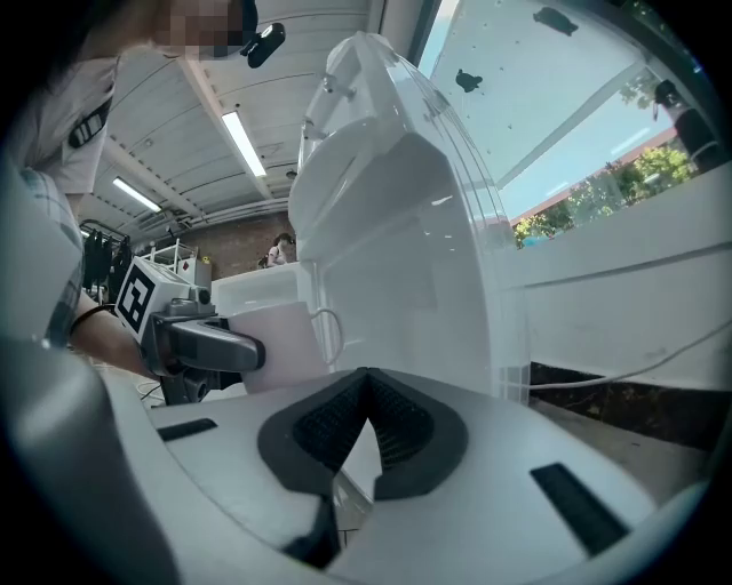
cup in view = Yes
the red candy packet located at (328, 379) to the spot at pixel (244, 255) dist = Not found
